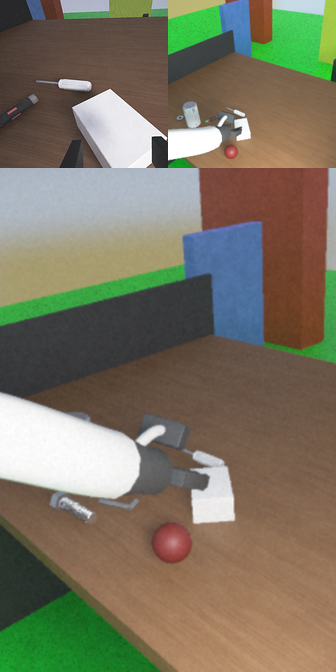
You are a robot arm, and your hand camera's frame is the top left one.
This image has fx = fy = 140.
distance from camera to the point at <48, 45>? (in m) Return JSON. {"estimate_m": 0.505}
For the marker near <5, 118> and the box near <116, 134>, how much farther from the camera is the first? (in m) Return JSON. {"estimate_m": 0.086}
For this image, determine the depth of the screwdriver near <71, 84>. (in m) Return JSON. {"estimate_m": 0.265}
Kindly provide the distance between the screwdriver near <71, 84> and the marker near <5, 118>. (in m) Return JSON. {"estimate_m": 0.119}
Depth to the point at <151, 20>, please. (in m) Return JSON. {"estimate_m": 0.587}
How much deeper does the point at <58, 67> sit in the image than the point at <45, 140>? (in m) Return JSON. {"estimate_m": 0.166}
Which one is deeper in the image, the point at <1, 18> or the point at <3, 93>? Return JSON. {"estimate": "point at <1, 18>"}
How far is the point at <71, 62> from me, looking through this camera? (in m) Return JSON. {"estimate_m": 0.374}
